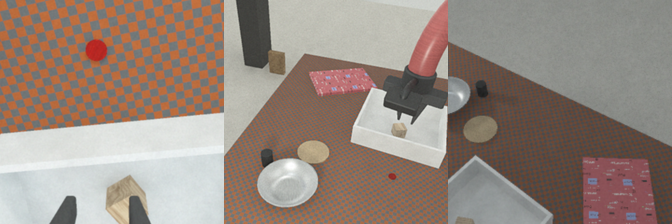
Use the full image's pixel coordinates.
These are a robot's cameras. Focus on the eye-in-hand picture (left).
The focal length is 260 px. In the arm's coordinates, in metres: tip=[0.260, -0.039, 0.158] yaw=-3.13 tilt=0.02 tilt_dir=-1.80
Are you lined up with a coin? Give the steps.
Coin: at (96, 50)
Where the gripper would land: (110, 100)
Error right in the image ≈ -0.012 m
Error up in the image ≈ 0.051 m
Image right, in the arm's axes = (cos(yaw), sin(yaw)) = (cos(-3.13), sin(-3.13)) = (-1.000, -0.012)
Image up, in the arm's axes = (-sin(yaw), cos(yaw)) = (0.012, -1.000)
Move = error right · image right + error up · image up = -0.012 · (-1.000, -0.012) + 0.051 · (0.012, -1.000) = (0.013, -0.051) m
New position = tip + move = (0.260, -0.039) + (0.013, -0.051) = (0.273, -0.090) m
Length of the move = √(0.013² + (-0.051)²) = 0.053 m
Lined up (within 0.02 m)? 0.053 ≥ 0.02, so no
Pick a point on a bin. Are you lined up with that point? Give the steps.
Bin: at (170, 186)
Where the gripper would land: (110, 100)
Error right in the image ≈ 0.070 m
Error up in the image ≈ -0.106 m
Image right, in the arm's axes = (cos(yaw), sin(yaw)) = (cos(-3.13), sin(-3.13)) = (-1.000, -0.012)
Image up, in the arm's axes = (-sin(yaw), cos(yaw)) = (0.012, -1.000)
Move = error right · image right + error up · image up = 0.070 · (-1.000, -0.012) + (-0.106) · (0.012, -1.000) = (-0.071, 0.105) m
New position = tip + move = (0.260, -0.039) + (-0.071, 0.105) = (0.189, 0.066) m
Length of the move = √((-0.071)² + 0.105²) = 0.127 m
Lined up (within 0.02 m)? 0.127 ≥ 0.02, so no
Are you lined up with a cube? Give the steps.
Cube: at (121, 199)
Where the gripper would land: (110, 100)
Error right in the image ≈ 0.013 m
Error up in the image ≈ -0.096 m
Image right, in the arm's axes = (cos(yaw), sin(yaw)) = (cos(-3.13), sin(-3.13)) = (-1.000, -0.012)
Image up, in the arm's axes = (-sin(yaw), cos(yaw)) = (0.012, -1.000)
Move = error right · image right + error up · image up = 0.013 · (-1.000, -0.012) + (-0.096) · (0.012, -1.000) = (-0.014, 0.096) m
New position = tip + move = (0.260, -0.039) + (-0.014, 0.096) = (0.246, 0.057) m
Length of the move = √((-0.014)² + 0.096²) = 0.097 m
Lined up (within 0.02 m)? 0.097 ≥ 0.02, so no
